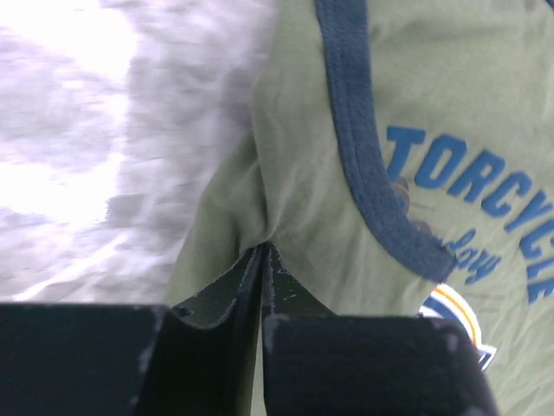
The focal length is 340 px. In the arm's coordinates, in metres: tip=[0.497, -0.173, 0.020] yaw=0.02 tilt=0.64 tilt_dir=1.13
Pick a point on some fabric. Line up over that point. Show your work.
Fabric: pixel (459, 119)
Spot straight below the gripper: (260, 248)
Gap right in the image ≈ 0.092 m
Gap up in the image ≈ 0.055 m
Image right, in the arm's axes = (cos(yaw), sin(yaw)) = (cos(0.02), sin(0.02)) = (1.000, 0.020)
Image up, in the arm's axes = (-sin(yaw), cos(yaw)) = (-0.020, 1.000)
Move = gap right * image right + gap up * image up = 0.092 * (1.000, 0.020) + 0.055 * (-0.020, 1.000) = (0.091, 0.057) m
Target = tip + move = (0.497, -0.173) + (0.091, 0.057) = (0.588, -0.116) m
Length of the move = sqrt(0.091^2 + 0.057^2) = 0.107 m
Already lined up (within 0.02 m)? 0.107 >= 0.02, so no
